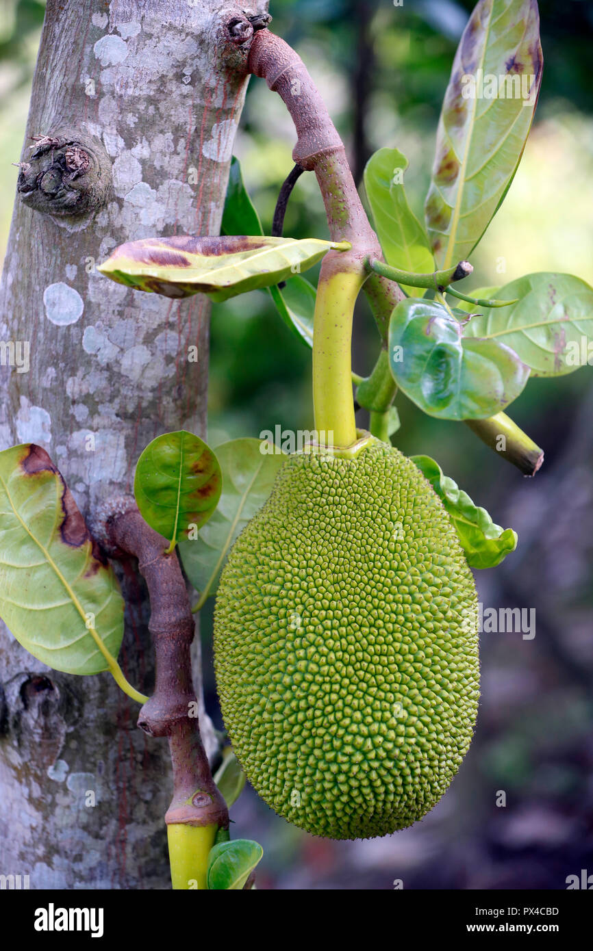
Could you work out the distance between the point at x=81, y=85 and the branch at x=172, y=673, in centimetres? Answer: 38.8 cm
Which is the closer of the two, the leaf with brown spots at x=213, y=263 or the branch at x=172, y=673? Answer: the leaf with brown spots
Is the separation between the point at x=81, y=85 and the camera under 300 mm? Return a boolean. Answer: false
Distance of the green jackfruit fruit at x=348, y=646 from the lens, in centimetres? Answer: 63.8 cm
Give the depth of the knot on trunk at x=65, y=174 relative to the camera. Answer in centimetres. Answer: 69.3 cm
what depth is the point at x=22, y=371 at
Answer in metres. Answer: 0.752 m
